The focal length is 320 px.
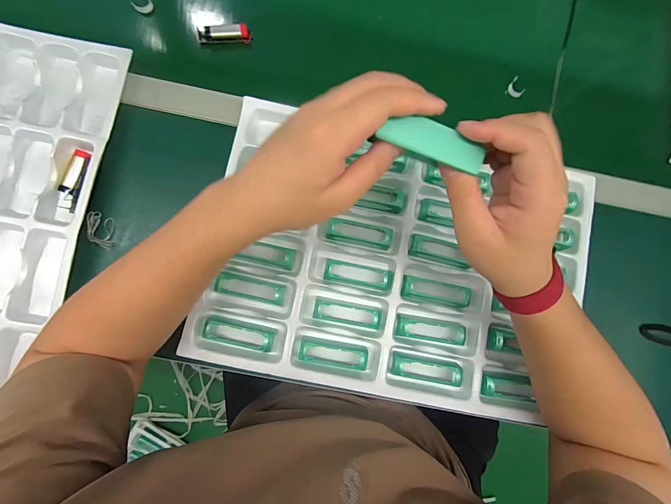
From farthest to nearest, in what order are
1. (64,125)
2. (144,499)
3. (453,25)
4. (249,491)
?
(453,25) > (64,125) > (249,491) > (144,499)

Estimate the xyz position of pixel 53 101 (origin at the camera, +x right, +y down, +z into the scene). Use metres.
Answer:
(-0.355, -0.190, 0.402)

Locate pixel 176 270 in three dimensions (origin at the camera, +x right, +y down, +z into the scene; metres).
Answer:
(-0.124, 0.015, 0.251)

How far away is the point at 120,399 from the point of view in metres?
0.26

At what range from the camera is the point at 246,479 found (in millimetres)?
230

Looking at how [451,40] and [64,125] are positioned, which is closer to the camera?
[64,125]

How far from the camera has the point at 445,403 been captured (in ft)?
1.20

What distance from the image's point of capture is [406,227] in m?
0.39

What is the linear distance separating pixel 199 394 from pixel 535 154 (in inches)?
46.83

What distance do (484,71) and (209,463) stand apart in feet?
1.99

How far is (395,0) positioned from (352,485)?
0.67 metres

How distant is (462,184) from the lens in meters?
0.23

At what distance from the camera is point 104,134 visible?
1.255 ft

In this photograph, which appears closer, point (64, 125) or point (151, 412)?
point (64, 125)

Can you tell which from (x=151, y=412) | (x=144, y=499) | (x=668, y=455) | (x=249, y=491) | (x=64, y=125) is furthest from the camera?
(x=151, y=412)

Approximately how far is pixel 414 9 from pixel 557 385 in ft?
1.89

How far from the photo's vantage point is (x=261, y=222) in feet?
0.74

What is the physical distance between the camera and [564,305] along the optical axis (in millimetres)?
267

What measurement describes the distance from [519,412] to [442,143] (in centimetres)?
32.4

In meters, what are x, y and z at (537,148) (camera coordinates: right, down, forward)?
(0.123, -0.063, 0.195)

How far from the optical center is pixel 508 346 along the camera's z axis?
1.230 ft

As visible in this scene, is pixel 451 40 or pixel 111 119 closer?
pixel 111 119

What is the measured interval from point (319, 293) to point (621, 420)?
314 millimetres
